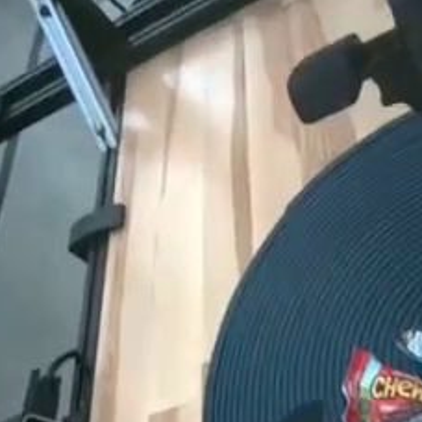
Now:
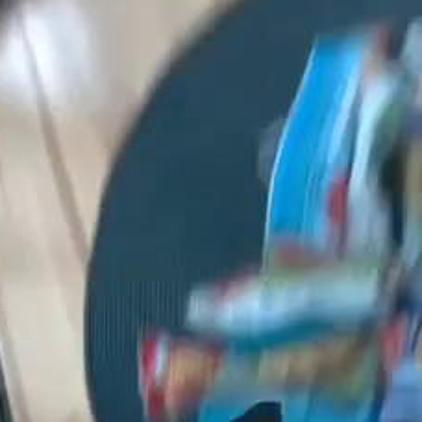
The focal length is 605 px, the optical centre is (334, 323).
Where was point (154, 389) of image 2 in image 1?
[356, 401]
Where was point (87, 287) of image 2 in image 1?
[238, 286]
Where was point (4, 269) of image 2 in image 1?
[137, 242]
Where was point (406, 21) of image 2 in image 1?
out of view
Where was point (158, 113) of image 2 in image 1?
[374, 156]
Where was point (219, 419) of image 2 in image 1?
out of view
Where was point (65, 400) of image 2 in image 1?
[170, 388]
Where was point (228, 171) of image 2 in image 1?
out of view
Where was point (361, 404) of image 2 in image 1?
out of view
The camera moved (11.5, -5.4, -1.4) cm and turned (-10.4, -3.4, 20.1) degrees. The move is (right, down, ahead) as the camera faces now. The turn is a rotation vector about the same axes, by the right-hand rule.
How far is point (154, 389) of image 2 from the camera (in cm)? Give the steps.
In image 1: (356, 401)
Lens distortion: small
With the camera's turn undone = (356, 401) rotated by (10.4, 3.4, -20.1) degrees = (398, 274)
Disparity in x = 398 − 154 = 244 px
Pixels from centre = 398 − 334 = 64 px
Depth = (focal length × move right − pixels from centre × move ahead) ÷ disparity = (605 × 11.5 − 64 × (-1.4)) ÷ 244 = (6957.5 − (-89.6)) ÷ 244 = 7047.1 ÷ 244 = 28.9 cm
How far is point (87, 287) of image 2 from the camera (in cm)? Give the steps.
In image 1: (238, 286)
Lens distortion: small
With the camera's turn undone = (238, 286) rotated by (10.4, 3.4, -20.1) degrees = (246, 206)
Disparity in x = 246 − 87 = 159 px
Pixels from centre = 246 − 334 = -88 px
Depth = (focal length × move right − pixels from centre × move ahead) ÷ disparity = (605 × 11.5 − (-88) × (-1.4)) ÷ 159 = (6957.5 − 123.2) ÷ 159 = 6834.3 ÷ 159 = 43.0 cm
